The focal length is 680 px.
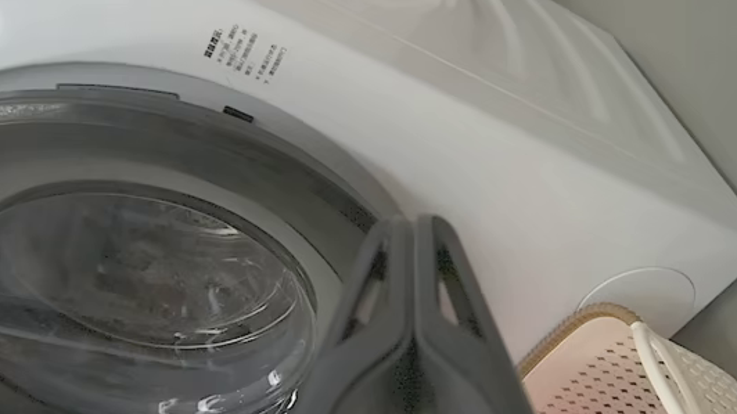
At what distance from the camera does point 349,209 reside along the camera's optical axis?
0.471 metres

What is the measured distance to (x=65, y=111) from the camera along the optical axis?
1.358 feet

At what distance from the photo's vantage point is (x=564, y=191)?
0.508 metres

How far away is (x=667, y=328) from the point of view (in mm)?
578

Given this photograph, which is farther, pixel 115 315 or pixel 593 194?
pixel 115 315

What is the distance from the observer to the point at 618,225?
522 mm

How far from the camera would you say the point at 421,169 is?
0.490m

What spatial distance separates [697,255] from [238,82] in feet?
1.257

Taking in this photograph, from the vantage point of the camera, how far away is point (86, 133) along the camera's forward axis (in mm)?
424

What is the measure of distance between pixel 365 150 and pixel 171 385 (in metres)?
0.316

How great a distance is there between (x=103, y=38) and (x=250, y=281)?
0.224m

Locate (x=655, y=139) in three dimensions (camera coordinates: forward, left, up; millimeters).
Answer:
(650, -278, 66)

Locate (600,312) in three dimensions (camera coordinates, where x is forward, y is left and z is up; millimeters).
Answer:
(550, -188, -86)

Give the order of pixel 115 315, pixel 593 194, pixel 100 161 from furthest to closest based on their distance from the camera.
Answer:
pixel 115 315
pixel 593 194
pixel 100 161

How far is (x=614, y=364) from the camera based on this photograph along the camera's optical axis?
1.843ft

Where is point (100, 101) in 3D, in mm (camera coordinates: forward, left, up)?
(418, 164, 64)

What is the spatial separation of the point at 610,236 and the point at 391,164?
0.603 ft

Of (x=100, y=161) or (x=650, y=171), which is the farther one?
(x=650, y=171)

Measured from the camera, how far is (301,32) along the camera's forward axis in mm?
443

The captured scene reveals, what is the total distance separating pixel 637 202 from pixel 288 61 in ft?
0.929

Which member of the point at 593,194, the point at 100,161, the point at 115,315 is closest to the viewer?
the point at 100,161

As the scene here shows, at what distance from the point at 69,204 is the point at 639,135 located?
19.53 inches
